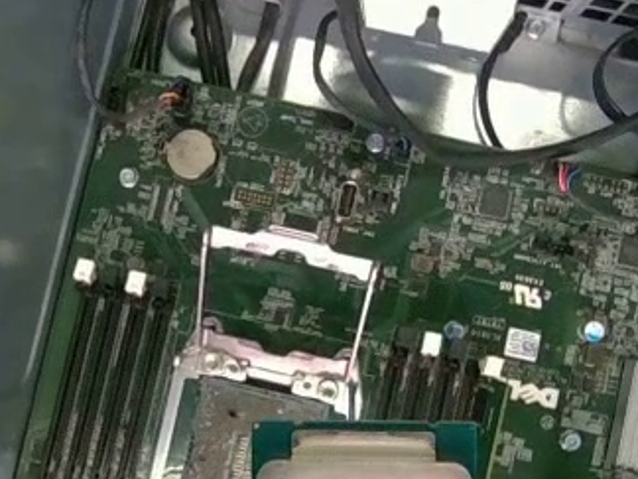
How far away does the spot at pixel (384,38) sit from the point where this was shot?
(1) 11.7 cm
(2) 24.2 cm
(2)
What's the z-distance of the cpu cover at pixel (280,365) from the camera?
(1) 30.3 cm
(2) 15.1 cm
(1)
Need depth of the spot at pixel (8,60) from the camera.
(1) 6.2 cm
(2) 22.8 cm
(3) 11.9 cm
(2)
For this image, determine the depth of the spot at pixel (24,142).
(1) 116.8 cm
(2) 54.6 cm
(3) 25.6 cm
(4) 12.0 cm
(3)
How far does the camera sit from the spot at pixel (121,316)?
(1) 19.8 cm
(2) 12.6 cm
(3) 31.1 cm
(3)
Looking at this photo, what's the depth of the spot at pixel (611,247)?
(1) 79.2 cm
(2) 49.6 cm
(3) 126.2 cm
(4) 31.1 cm
(4)
Camera-to-spot at pixel (127,407) range?
(1) 31.1 cm
(2) 62.8 cm
(1)
distance from camera to the spot at pixel (235,444)?
(1) 19.9 cm
(2) 12.9 cm
(3) 30.7 cm
(3)
